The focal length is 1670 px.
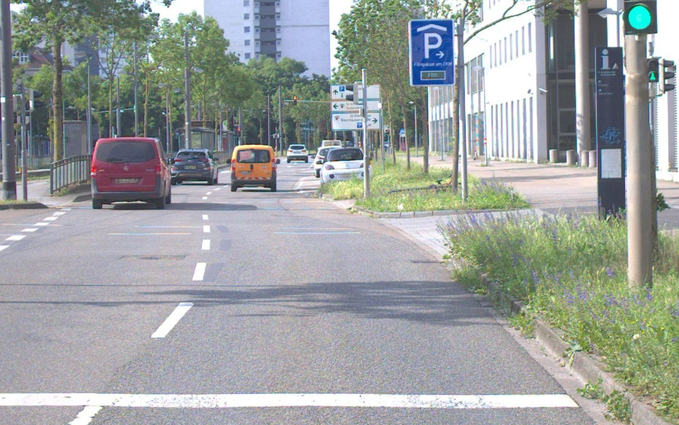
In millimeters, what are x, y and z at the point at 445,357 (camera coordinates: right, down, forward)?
(783, 1060, 12326)

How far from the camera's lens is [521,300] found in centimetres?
1525

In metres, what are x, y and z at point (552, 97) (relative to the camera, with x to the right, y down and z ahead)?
(9.77, -5.23, 76.53)

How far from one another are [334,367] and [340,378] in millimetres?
600

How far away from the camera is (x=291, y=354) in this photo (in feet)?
40.9

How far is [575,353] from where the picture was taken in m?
11.9

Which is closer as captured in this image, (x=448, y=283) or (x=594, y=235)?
(x=448, y=283)

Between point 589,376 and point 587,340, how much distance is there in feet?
1.56

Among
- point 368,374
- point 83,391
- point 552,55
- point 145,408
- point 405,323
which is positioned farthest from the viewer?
point 552,55

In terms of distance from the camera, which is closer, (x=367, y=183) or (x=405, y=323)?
(x=405, y=323)

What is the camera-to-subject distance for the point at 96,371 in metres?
11.4

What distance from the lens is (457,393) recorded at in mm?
10671

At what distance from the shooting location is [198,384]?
10.9 meters

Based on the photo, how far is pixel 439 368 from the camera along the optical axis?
11706 mm

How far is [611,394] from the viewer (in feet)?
32.0

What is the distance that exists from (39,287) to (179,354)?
6216 millimetres

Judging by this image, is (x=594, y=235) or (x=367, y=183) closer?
(x=594, y=235)

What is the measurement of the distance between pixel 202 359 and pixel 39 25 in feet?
135

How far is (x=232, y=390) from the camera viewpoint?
1063 centimetres

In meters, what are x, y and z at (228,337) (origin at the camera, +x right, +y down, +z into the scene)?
(-0.90, 1.00, 13.55)

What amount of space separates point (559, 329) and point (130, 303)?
528cm

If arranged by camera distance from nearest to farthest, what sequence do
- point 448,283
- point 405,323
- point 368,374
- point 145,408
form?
point 145,408 → point 368,374 → point 405,323 → point 448,283

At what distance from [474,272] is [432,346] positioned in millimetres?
6226
